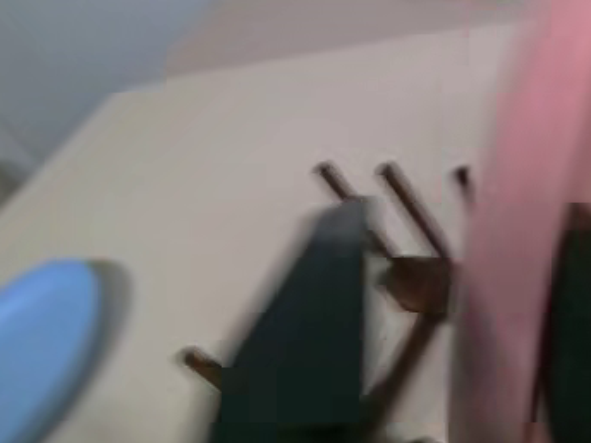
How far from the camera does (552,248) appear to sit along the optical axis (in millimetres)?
71

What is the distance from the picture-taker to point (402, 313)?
34.7 cm

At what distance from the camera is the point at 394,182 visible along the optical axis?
0.227 m

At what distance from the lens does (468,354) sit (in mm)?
78

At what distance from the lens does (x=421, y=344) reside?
0.319m

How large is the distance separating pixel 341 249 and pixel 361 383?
1.8cm

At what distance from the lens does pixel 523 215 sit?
0.239 feet

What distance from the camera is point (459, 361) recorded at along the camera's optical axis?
0.262 ft

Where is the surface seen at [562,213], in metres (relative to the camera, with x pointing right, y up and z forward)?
(0.029, 0.001, 0.071)

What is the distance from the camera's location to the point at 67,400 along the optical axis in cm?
46.4

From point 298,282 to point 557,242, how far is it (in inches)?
1.14

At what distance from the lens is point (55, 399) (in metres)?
0.462

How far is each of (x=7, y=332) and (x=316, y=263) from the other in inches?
21.36

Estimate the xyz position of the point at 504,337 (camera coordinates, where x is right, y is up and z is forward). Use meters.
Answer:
(0.023, -0.013, 0.074)

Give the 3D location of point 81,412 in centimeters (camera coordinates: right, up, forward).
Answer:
(-13.1, -11.8, 44.7)

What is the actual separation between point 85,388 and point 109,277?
10.8 centimetres
